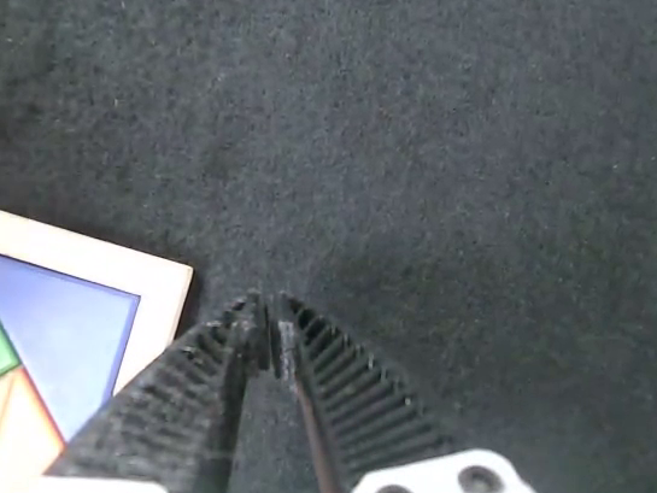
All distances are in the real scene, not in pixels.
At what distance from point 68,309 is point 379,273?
8.6 cm

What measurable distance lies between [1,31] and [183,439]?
0.132 meters

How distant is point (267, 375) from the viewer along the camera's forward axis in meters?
0.155

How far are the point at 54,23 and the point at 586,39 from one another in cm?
15.4

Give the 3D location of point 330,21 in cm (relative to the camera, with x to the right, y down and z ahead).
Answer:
(0.1, -6.5, 15.8)

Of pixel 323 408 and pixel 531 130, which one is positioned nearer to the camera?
pixel 323 408

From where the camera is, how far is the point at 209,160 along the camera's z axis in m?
0.155

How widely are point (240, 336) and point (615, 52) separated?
5.42 inches

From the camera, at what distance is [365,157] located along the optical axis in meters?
0.158

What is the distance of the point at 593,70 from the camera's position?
0.536 feet

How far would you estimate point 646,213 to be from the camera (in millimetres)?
164

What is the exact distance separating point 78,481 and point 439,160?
121 millimetres

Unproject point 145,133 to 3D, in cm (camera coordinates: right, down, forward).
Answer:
(-5.2, -3.2, 15.4)

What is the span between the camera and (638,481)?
0.532 feet

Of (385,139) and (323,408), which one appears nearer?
(323,408)

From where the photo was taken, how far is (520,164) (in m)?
0.161

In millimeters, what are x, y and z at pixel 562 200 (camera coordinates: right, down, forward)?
(68, -13, 162)

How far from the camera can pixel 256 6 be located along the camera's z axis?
0.156m

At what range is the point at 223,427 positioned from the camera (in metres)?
0.093
